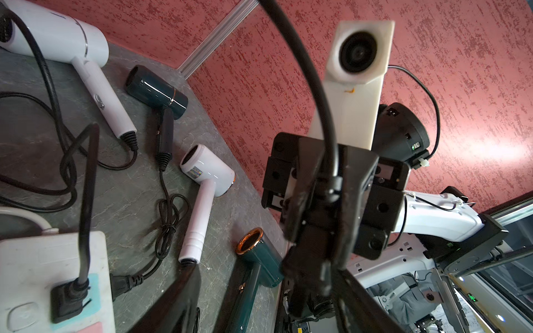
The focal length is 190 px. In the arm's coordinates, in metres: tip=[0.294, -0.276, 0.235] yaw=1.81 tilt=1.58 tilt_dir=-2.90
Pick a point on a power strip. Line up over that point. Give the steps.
Power strip: pixel (47, 255)
Going straight down, the gripper lands: below the picture
Offset right in the picture: about -0.078 m
Offset up in the picture: about 0.056 m
Picture right, in the arm's axes = (cos(yaw), sin(yaw)) = (cos(1.81), sin(1.81)) = (-0.237, 0.972)
Picture up, in the arm's axes = (-sin(yaw), cos(yaw)) = (-0.972, -0.237)
Move = offset right * picture right + offset up * picture up = -0.078 * (-0.237, 0.972) + 0.056 * (-0.972, -0.237) = (-0.036, -0.089) m
Target = tip + move = (0.294, -0.276) + (-0.036, -0.089) = (0.258, -0.365) m
Distance to move = sqrt((-0.036)^2 + (-0.089)^2) = 0.096 m
Lined up to begin with (within 0.02 m)? 0.096 >= 0.02, so no
